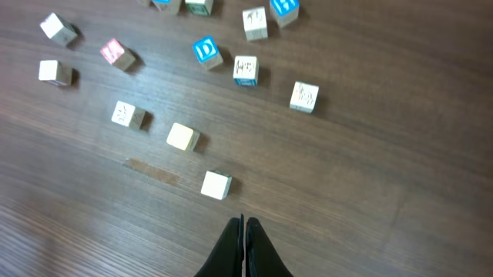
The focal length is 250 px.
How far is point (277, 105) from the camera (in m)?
0.353
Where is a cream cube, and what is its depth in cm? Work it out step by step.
Location: (254, 15)
Edges: (244, 25), (266, 22)
Size in the image = sqrt((266 - 244)^2 + (25 - 22)^2) = 22 px
Actual size: about 3.0 cm
Distance from the camera = focal length * actual size / size in the image = 250 * 3.0 / 22 = 34.1 cm
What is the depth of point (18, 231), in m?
0.393
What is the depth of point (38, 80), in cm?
41.5
